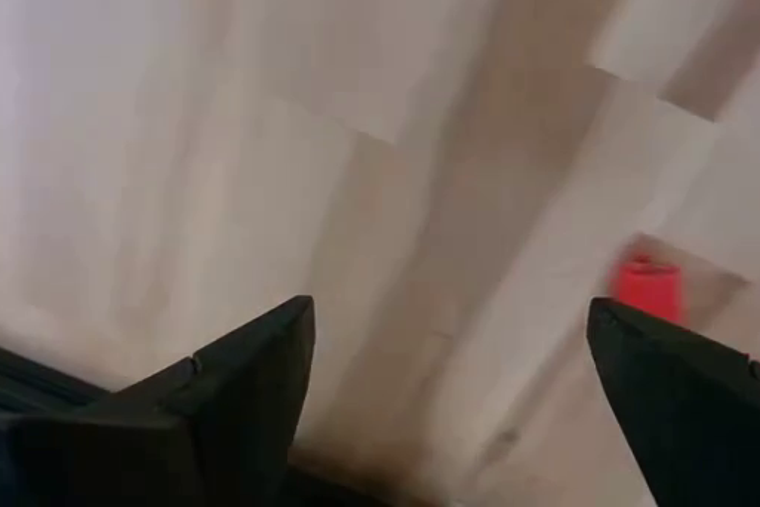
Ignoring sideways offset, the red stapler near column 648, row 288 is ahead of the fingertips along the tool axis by 6cm.
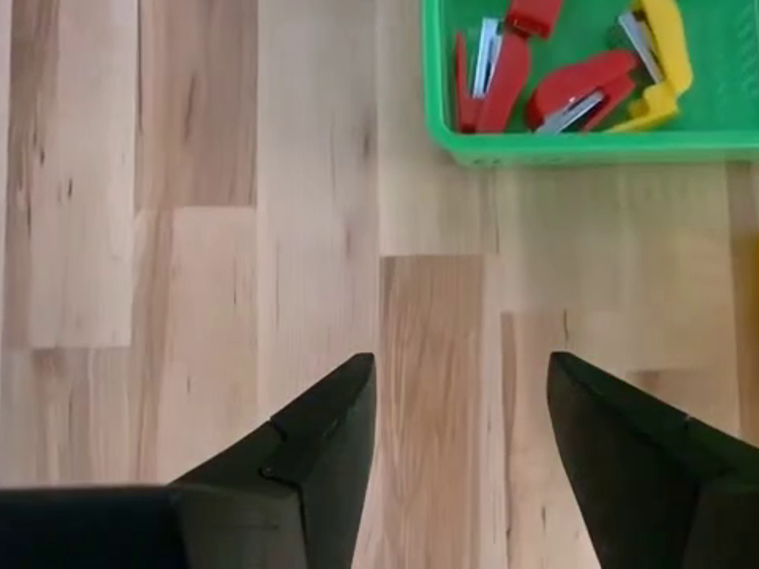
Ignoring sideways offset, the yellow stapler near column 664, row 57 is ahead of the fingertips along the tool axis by 10cm.
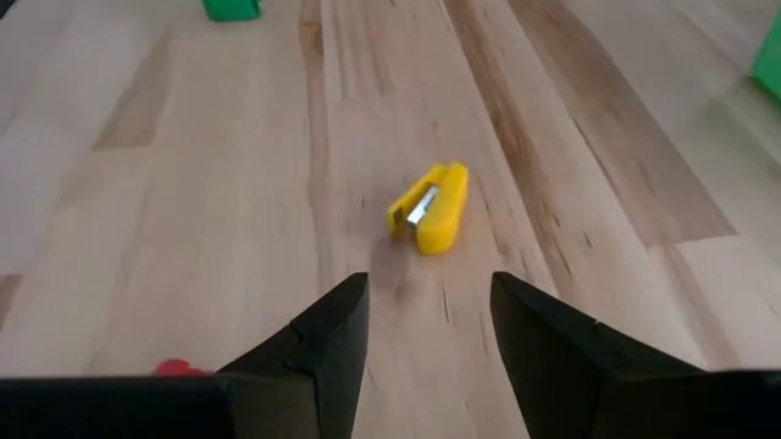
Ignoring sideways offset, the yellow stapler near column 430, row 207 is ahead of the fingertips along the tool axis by 6cm.
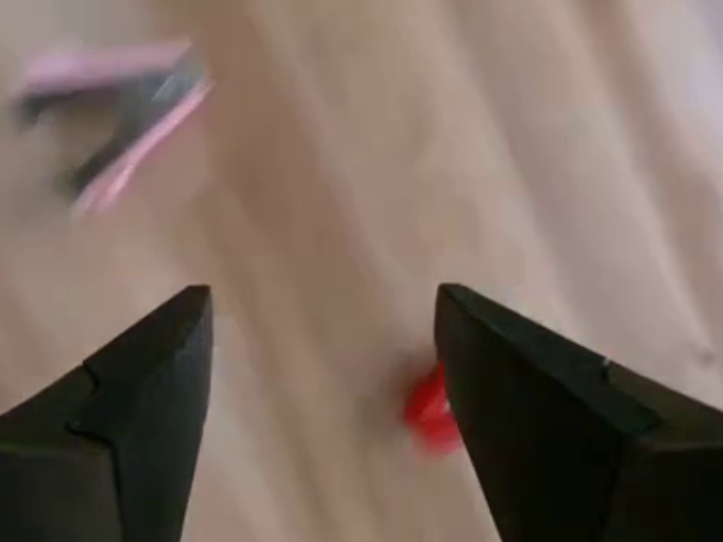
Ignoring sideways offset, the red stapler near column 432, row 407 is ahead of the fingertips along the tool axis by 8cm.
